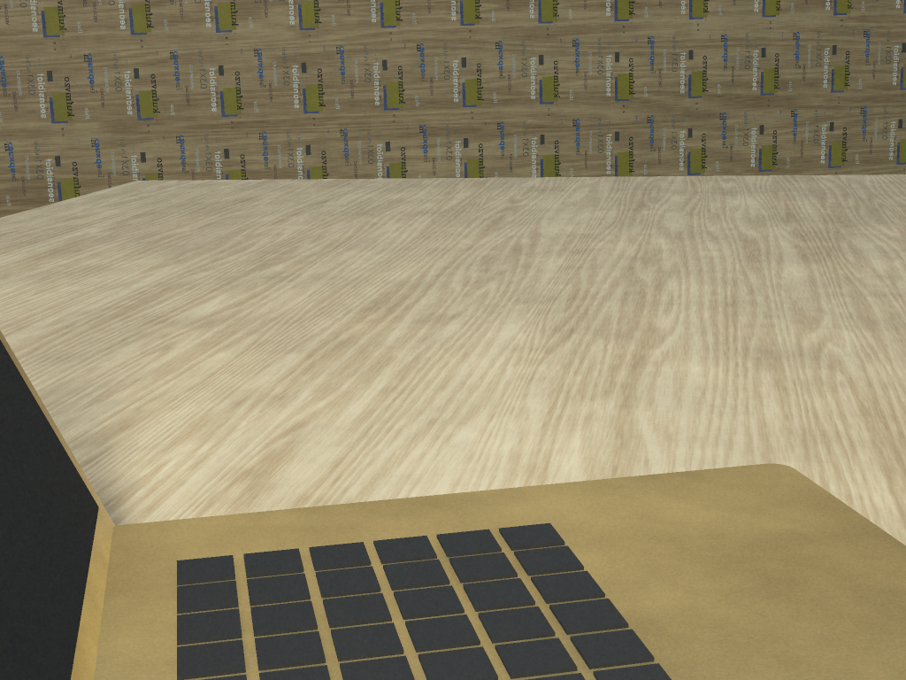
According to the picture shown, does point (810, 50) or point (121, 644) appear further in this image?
point (810, 50)

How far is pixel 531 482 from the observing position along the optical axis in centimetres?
48.0

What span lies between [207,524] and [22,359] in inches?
12.47

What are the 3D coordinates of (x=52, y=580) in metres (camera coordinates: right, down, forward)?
(-0.096, 0.058, 0.321)

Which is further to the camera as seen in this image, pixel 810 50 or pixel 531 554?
pixel 810 50

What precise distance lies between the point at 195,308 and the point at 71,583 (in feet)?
1.58

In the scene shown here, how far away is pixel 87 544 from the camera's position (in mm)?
370

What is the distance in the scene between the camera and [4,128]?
9.804 ft

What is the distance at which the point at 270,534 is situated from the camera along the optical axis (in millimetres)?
404

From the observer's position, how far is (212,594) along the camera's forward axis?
0.36 meters

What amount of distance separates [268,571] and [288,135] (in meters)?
2.81

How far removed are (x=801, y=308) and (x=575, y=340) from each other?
0.15m

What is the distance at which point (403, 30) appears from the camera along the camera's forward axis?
3115 millimetres

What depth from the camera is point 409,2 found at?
3103mm

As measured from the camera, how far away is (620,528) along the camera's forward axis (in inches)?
15.78

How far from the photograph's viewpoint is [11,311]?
0.81 m

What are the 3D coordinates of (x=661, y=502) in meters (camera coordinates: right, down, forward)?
(0.066, 0.051, 0.421)

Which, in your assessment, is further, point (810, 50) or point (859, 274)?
point (810, 50)

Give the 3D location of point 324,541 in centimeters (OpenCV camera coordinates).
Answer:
(-3.8, 6.0, 39.7)

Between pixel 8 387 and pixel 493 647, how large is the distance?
6.06 inches

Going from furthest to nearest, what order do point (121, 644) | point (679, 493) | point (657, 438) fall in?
point (657, 438), point (679, 493), point (121, 644)

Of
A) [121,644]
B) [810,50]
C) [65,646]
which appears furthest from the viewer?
[810,50]

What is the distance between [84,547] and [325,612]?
0.07 metres
